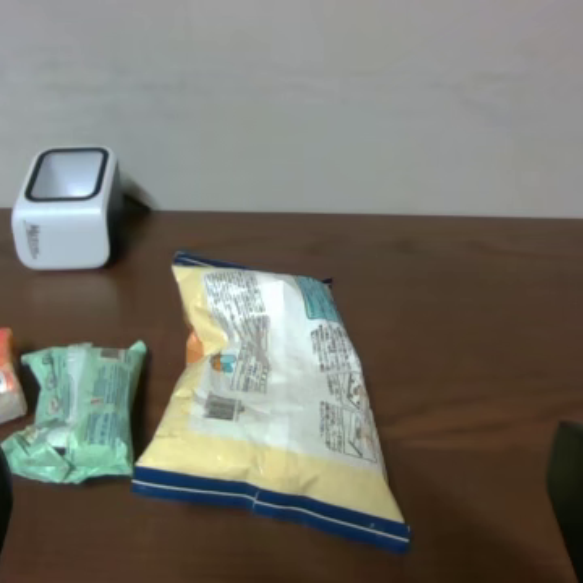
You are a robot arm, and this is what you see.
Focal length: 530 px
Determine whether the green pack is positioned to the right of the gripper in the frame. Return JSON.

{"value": false}

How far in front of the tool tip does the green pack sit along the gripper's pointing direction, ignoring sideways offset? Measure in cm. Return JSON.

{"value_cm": 14.4}

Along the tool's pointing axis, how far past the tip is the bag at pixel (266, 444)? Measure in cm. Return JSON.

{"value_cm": 12.1}

